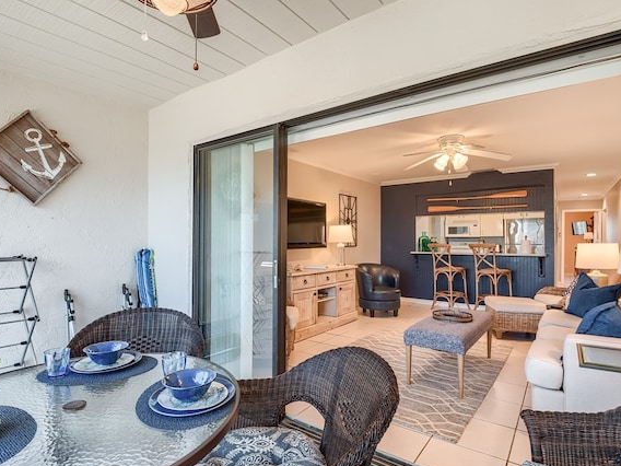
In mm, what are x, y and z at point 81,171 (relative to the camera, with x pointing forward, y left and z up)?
(2997, 2036, 547)

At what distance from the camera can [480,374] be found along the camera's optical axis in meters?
3.27

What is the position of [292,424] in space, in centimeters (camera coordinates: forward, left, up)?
(232, 13, -132)

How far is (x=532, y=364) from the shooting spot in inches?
90.8

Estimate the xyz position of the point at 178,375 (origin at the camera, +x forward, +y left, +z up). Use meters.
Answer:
(1.16, 0.46, -0.50)

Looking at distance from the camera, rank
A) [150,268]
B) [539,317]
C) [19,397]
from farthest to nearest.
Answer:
[539,317] > [150,268] > [19,397]

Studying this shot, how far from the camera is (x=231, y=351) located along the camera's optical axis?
2847 millimetres

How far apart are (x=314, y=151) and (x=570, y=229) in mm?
12867

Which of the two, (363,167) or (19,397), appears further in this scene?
(363,167)

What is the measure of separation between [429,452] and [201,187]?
8.61ft

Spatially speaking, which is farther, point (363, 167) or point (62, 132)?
point (363, 167)

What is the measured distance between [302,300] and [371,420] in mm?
3458

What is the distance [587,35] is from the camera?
4.83 ft

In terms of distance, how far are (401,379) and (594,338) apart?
1.51 meters

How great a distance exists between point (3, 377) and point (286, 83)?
2.19 metres

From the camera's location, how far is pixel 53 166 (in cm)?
280

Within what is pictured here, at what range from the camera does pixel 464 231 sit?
6917 millimetres

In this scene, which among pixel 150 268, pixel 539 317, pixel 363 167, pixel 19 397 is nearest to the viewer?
pixel 19 397

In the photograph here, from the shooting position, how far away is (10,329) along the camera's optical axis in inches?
100

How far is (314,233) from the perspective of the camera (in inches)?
211

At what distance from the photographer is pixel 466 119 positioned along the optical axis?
3.69 metres

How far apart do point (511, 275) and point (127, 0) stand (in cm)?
652
